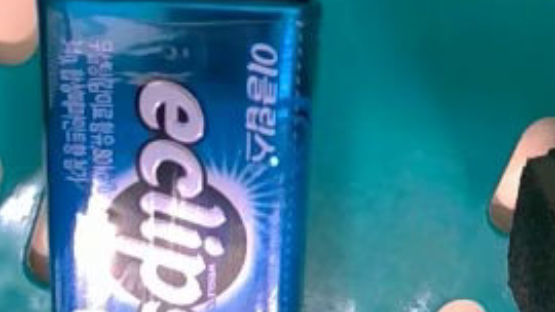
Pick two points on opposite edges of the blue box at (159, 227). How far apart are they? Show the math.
Physical size: about 3.7 cm
Endpoints: (49, 222), (302, 234)
Size in the image = sqrt((302 - 49)^2 + (234 - 222)^2) = 253 px
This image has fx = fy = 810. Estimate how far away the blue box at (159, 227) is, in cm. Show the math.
Distance from the camera = focal length * physical size / size in the image = 810 * 3.7 / 253 = 11.8 cm
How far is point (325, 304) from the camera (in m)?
0.148
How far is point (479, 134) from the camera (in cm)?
13.8
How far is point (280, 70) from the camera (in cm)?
11.2
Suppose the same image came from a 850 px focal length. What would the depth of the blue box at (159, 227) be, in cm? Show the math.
Distance from the camera = focal length * physical size / size in the image = 850 * 3.7 / 253 = 12.4 cm
